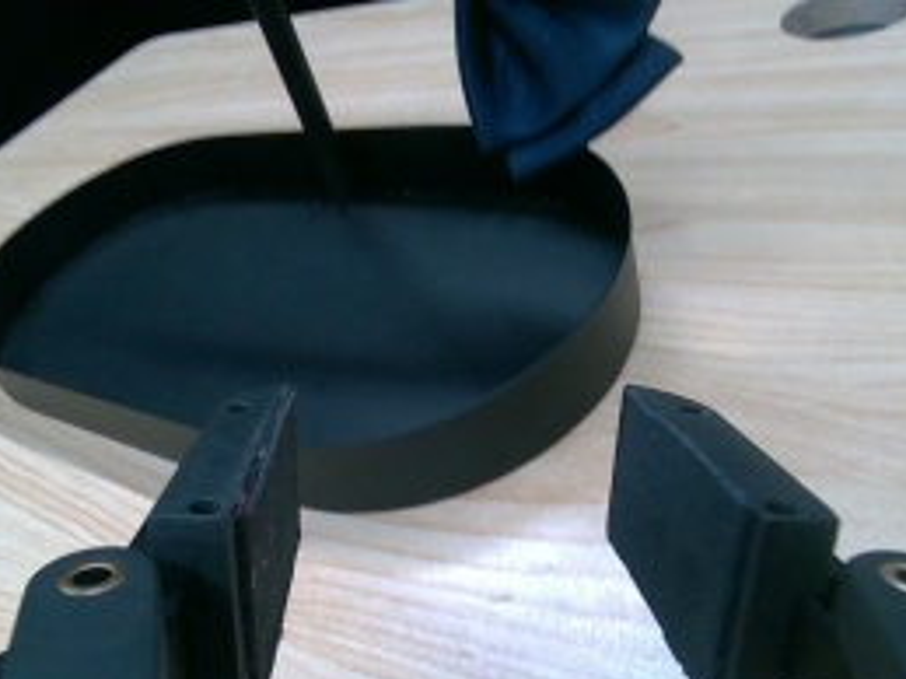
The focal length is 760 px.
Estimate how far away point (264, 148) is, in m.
0.347
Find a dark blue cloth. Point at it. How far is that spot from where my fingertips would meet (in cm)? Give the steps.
Where the fingertips would meet: pixel (454, 464), depth: about 11.2 cm
Dark blue cloth: pixel (561, 61), depth: about 18.3 cm
Forward = object depth - fingertip depth = 18.3 - 11.2 = 7.1 cm
Right of the fingertips: about 3.2 cm
Down from the fingertips: about -9.3 cm
Total distance = sqrt(forward^2 + right^2 + down^2) = sqrt(7.1^2 + 3.2^2 + (-9.3)^2) = 12.1 cm
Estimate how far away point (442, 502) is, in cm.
20.7
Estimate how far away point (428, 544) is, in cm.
20.0
